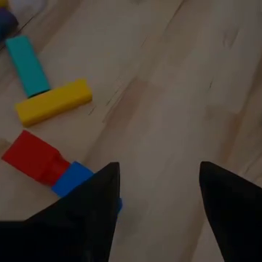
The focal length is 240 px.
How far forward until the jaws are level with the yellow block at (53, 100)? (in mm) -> 141
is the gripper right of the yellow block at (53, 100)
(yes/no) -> Yes.
